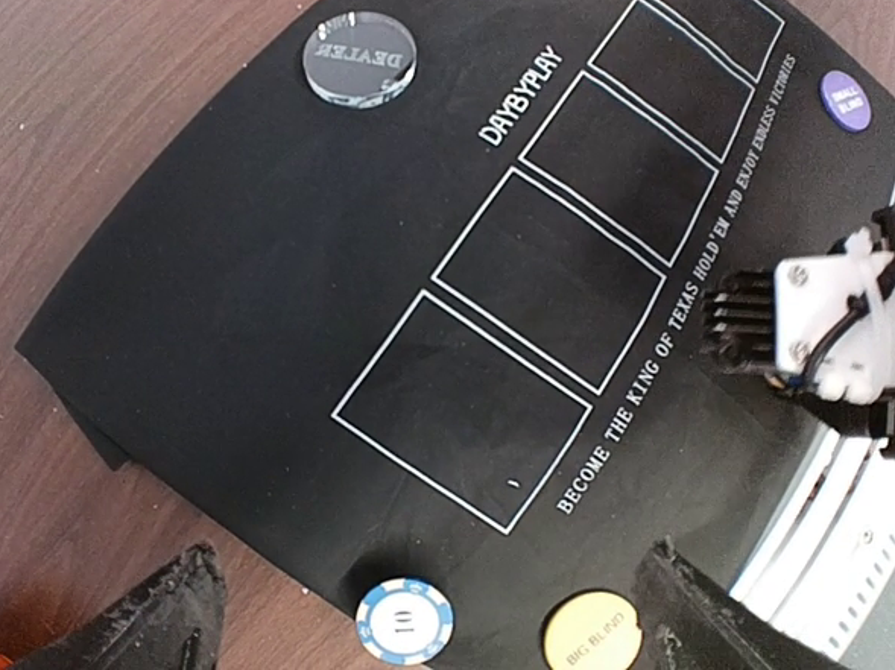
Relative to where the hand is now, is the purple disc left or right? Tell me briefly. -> Hmm, right.
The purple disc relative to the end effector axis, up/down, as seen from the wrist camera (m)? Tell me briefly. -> Roughly 0.125 metres up.
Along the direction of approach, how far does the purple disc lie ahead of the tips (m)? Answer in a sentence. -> I'd say 0.240 metres.
